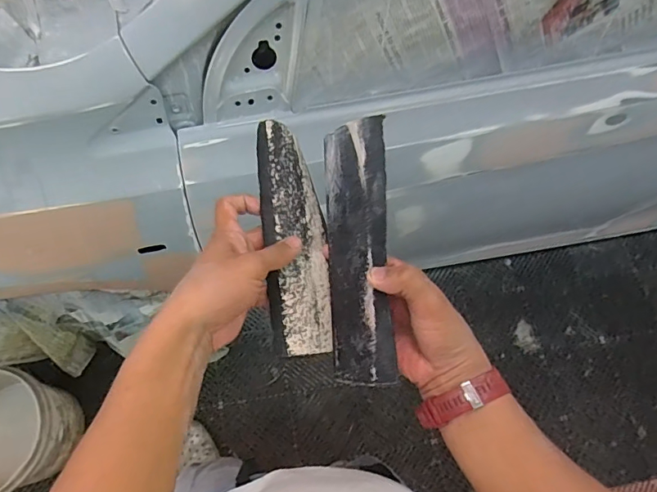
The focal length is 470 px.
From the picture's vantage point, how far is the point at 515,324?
154.9cm

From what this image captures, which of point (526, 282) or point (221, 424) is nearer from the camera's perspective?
point (221, 424)

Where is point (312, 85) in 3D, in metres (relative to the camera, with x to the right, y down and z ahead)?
(-0.022, -0.218, 0.636)

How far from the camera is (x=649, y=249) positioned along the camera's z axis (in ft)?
5.308

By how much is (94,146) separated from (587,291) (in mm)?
1553

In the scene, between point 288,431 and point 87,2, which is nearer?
point 87,2

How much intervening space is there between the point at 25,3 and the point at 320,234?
0.532m

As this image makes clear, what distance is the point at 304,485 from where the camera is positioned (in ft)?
1.359

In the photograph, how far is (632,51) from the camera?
2.267 feet

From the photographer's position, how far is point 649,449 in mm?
1451

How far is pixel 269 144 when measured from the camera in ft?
1.472

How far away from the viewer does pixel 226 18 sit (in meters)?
0.565

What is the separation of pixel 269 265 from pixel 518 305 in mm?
1362

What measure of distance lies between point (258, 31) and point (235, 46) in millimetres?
35

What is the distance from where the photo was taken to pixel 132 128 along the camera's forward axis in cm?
63.3

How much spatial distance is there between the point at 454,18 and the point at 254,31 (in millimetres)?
251

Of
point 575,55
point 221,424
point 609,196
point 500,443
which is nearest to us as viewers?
point 500,443

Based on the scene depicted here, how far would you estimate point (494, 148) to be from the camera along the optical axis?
0.746m

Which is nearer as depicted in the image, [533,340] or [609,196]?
[609,196]

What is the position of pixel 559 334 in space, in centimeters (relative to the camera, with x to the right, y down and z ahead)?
(73.1, 28.3, 155.2)

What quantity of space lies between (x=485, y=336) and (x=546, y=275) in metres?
0.292

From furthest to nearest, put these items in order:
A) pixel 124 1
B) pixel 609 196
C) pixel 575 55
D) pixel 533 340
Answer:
pixel 533 340
pixel 609 196
pixel 575 55
pixel 124 1

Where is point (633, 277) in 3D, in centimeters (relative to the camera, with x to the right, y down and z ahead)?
(99.6, 10.4, 161.6)
